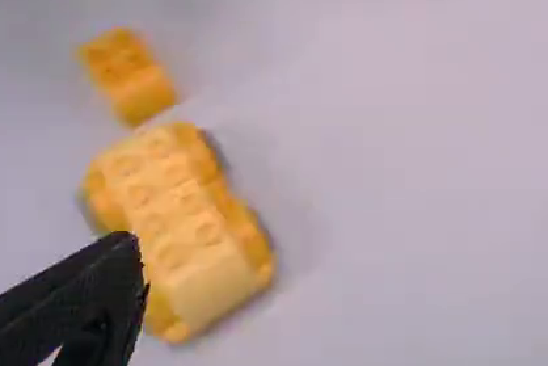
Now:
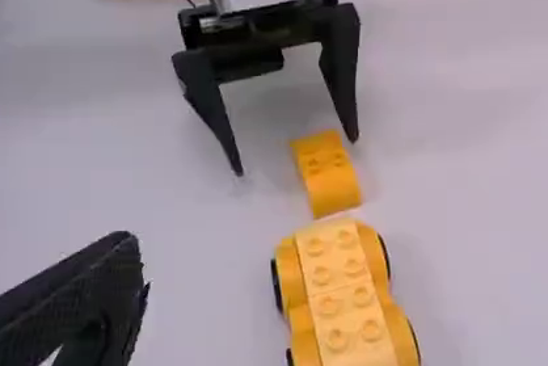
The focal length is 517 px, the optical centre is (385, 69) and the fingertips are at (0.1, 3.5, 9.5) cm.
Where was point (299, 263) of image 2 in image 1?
[109, 189]
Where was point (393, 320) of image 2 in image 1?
[232, 216]
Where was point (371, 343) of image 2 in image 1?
[210, 246]
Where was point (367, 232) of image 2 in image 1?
[186, 132]
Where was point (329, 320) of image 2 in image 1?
[157, 239]
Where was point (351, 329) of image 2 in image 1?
[183, 240]
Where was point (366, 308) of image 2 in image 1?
[197, 214]
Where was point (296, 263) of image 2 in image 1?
[106, 191]
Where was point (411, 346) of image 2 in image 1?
[257, 236]
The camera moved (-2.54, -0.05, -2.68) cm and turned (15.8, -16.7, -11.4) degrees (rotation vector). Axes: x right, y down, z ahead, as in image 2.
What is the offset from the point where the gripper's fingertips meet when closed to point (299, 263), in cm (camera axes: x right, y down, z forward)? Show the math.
Match in image 1: (109, 189)
Lens distortion: small
With the camera's turn undone = (109, 189) rotated by (-15.8, 16.7, 11.4) degrees = (234, 286)
Disparity in x = 234 - 299 = -65 px
Pixels from centre = 234 - 385 = -151 px
Depth = (focal length · move right - pixels from centre · move ahead) / disparity = (517 · (-2.54) - (-151) · (-2.68)) / (-65) = (-1313.18 - 404.68) / (-65) = -1717.86 / (-65) = 26.4 cm
Right of the camera = (x - centre x) · depth / focal length = (299 - 385) · 26.4 / 517 = -4.4 cm
Down from the camera = (y - centre y) · depth / focal length = (263 - 69) · 26.4 / 517 = 9.9 cm
From the fingertips = (right, down, depth) - fingertips = (-4.4, 9.9, 26.4) - (0.1, 3.5, 9.5) = (-4.5, 6.4, 16.9) cm
If I closed now, would that point be between the fingertips? no
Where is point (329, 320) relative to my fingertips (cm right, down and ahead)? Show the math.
Match in image 1: (157, 239)
Lens distortion: small
With the camera's turn undone = (157, 239) rotated by (-15.8, 16.7, 11.4) degrees = (261, 353)
Disparity in x = 261 - 329 = -68 px
Pixels from centre = 261 - 385 = -124 px
Depth = (focal length · move right - pixels from centre · move ahead) / disparity = (517 · (-2.54) - (-124) · (-2.68)) / (-68) = (-1313.18 - 332.32) / (-68) = -1645.5 / (-68) = 24.2 cm
Right of the camera = (x - centre x) · depth / focal length = (329 - 385) · 24.2 / 517 = -2.6 cm
Down from the camera = (y - centre y) · depth / focal length = (320 - 69) · 24.2 / 517 = 11.7 cm
From the fingertips = (right, down, depth) - fingertips = (-2.6, 11.7, 24.2) - (0.1, 3.5, 9.5) = (-2.7, 8.2, 14.7) cm
If I closed now, would that point be between the fingertips? no
